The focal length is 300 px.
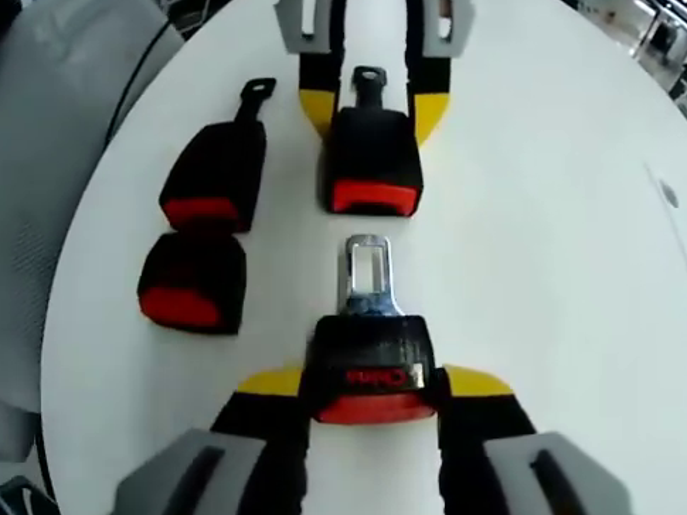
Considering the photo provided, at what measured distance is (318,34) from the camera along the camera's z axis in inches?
4.62

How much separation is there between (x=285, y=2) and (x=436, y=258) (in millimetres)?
156

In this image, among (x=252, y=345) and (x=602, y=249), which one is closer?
(x=252, y=345)

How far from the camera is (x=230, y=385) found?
130mm

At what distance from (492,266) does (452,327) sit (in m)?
0.044

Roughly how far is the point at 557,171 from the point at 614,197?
0.072m

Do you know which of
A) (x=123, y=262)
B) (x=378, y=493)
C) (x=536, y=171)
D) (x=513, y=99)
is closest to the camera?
(x=378, y=493)

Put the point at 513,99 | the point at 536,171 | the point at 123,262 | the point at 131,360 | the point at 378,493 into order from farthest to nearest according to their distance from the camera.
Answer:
the point at 513,99 > the point at 536,171 > the point at 123,262 > the point at 131,360 > the point at 378,493

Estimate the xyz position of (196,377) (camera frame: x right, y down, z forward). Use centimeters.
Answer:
(-7.5, 6.1, 13.1)

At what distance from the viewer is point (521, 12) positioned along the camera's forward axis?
1.328ft

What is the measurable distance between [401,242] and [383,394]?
84mm

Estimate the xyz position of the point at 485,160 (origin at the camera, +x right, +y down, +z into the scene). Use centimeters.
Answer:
(10.1, -6.9, 19.0)

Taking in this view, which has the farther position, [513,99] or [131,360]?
[513,99]

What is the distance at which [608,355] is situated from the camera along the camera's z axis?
130mm

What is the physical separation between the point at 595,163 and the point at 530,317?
18.8 cm

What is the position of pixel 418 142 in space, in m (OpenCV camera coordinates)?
(0.045, -0.069, 0.167)

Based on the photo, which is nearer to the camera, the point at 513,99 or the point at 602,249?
the point at 602,249

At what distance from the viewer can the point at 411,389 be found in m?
0.108

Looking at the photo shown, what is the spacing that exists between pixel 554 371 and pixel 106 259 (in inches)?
11.16

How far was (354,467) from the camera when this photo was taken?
0.115 metres

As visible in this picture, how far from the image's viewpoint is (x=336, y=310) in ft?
0.480

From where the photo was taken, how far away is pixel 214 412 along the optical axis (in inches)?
4.89

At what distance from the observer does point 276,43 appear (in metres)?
0.262
